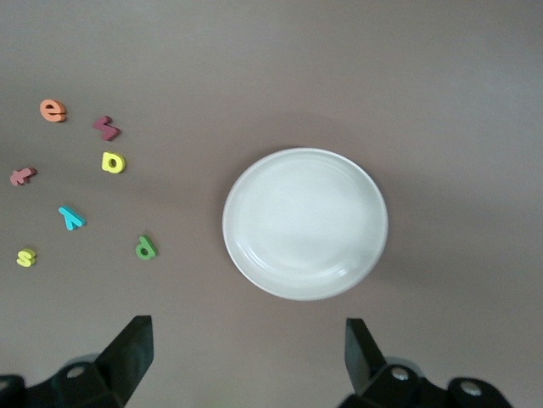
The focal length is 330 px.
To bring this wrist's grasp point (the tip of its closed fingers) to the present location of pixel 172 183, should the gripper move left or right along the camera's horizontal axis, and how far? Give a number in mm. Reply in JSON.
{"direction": "left", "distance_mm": 118}

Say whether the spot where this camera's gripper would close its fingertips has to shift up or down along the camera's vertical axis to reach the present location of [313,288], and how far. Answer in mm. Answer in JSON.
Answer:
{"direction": "down", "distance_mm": 51}

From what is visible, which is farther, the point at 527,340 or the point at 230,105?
the point at 527,340

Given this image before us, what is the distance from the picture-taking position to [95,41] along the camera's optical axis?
0.369 m

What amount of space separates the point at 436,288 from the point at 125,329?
16.60 inches

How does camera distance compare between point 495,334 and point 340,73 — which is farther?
point 495,334

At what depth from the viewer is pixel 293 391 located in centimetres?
51.8

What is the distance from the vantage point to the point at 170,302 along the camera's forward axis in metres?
0.479

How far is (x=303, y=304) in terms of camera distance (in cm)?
46.4

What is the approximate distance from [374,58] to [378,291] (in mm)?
296

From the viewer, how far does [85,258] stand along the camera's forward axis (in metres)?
0.464

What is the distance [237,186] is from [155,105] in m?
0.137

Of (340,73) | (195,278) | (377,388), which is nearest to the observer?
(377,388)

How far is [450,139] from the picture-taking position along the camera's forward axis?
38.0 cm

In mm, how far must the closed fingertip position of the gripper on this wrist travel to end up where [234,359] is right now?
389

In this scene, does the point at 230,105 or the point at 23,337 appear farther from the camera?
the point at 23,337

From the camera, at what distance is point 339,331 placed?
0.474 metres

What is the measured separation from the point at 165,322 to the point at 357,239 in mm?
310

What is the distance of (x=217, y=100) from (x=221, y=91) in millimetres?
11

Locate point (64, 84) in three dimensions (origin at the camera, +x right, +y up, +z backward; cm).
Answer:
(-24.8, 14.3, -38.6)

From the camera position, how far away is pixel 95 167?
16.43 inches

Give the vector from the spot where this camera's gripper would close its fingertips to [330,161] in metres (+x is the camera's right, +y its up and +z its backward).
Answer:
(0.076, 0.111, -0.216)

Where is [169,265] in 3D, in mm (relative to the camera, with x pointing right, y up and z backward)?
(-146, -84, -459)

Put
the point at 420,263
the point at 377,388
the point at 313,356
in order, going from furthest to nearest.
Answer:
1. the point at 313,356
2. the point at 420,263
3. the point at 377,388

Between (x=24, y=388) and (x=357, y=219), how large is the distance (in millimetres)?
361

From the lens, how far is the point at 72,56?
37.6cm

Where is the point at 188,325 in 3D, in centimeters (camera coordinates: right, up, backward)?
(-12.7, -17.9, -49.0)
